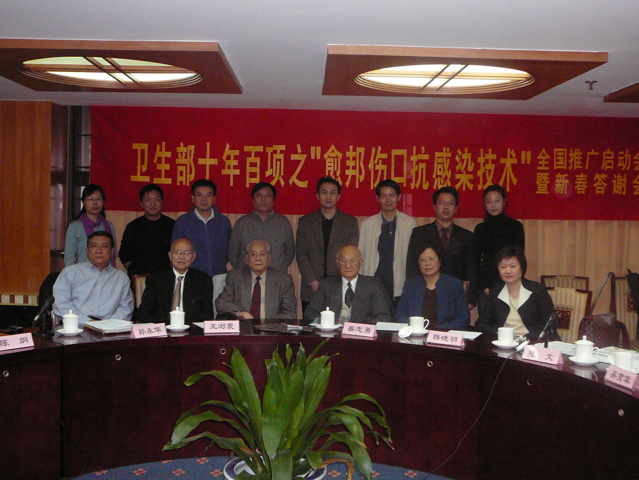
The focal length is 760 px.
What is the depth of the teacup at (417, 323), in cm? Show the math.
Opposite edges: (409, 324), (428, 324)
Actual size parallel to the image plane ~ 11.7 cm
Size in pixels = 428 - 409 = 19 px
Depth = focal length * actual size / size in pixels = 760 * 11.7 / 19 = 468.0 cm
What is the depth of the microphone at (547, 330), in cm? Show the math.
Opposite edges: (555, 311), (538, 342)
Actual size parallel to the image plane ~ 19.4 cm
Size in pixels = sqrt((555 - 538)**2 + (342 - 311)**2) = 35 px
Depth = focal length * actual size / size in pixels = 760 * 19.4 / 35 = 421.3 cm
